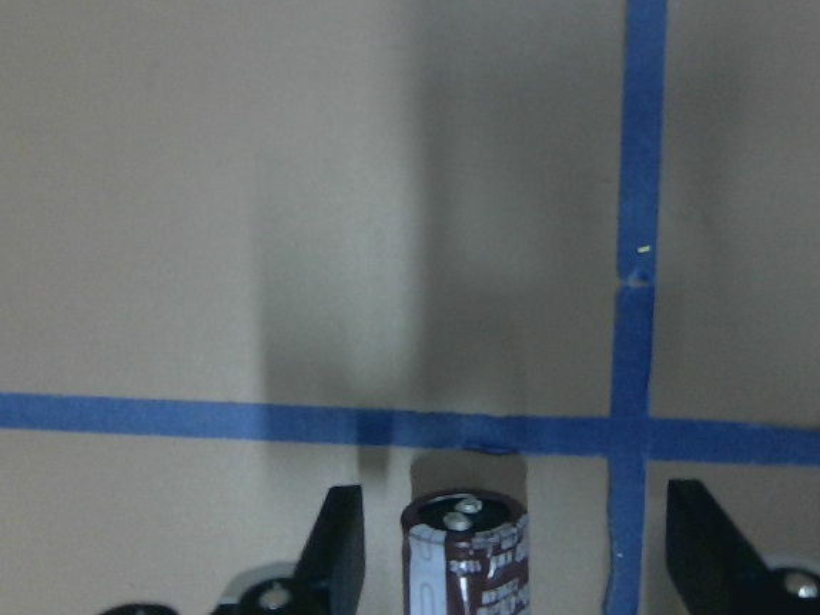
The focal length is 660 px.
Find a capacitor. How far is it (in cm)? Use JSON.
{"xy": [464, 552], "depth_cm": 14.5}
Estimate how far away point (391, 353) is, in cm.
17.4
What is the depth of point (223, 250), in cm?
17.5
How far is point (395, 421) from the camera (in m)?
0.175
